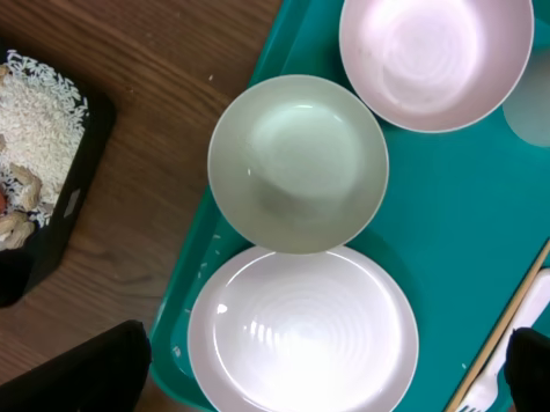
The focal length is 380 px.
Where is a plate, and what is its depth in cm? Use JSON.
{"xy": [302, 333], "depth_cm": 31.9}
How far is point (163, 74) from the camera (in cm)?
28.3
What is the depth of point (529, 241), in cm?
30.3
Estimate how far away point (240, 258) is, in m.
0.291
